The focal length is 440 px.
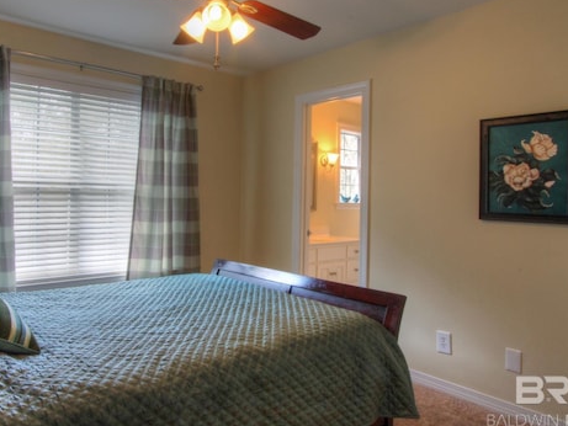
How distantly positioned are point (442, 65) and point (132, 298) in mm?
2354

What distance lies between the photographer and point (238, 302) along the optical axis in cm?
217

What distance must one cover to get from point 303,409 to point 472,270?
5.29 ft

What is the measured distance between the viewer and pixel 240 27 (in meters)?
1.98

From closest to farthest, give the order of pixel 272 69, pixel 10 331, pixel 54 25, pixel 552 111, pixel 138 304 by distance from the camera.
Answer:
pixel 10 331 < pixel 138 304 < pixel 552 111 < pixel 54 25 < pixel 272 69

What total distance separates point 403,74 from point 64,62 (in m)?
2.40

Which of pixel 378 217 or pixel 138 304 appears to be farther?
pixel 378 217

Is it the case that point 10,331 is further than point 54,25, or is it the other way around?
point 54,25

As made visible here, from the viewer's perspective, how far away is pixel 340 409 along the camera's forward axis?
5.86 ft

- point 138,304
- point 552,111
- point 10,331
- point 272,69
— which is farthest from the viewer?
point 272,69

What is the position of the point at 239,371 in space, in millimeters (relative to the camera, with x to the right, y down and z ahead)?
(-150, 520, 1471)

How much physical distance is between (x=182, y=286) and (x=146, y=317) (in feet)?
2.01

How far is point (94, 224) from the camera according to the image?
129 inches

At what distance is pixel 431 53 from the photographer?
294cm

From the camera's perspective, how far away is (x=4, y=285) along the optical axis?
272 cm

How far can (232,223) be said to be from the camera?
418 cm

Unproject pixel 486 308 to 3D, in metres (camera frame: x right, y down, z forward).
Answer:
(1.18, 0.56, 2.74)

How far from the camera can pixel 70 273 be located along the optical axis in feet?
10.4

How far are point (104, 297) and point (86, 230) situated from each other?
4.06ft

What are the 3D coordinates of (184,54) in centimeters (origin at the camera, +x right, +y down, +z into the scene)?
(-84, -132, 359)

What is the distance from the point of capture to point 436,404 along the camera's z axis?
2720 millimetres

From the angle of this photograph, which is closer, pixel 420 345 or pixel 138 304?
pixel 138 304

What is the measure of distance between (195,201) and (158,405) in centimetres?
251
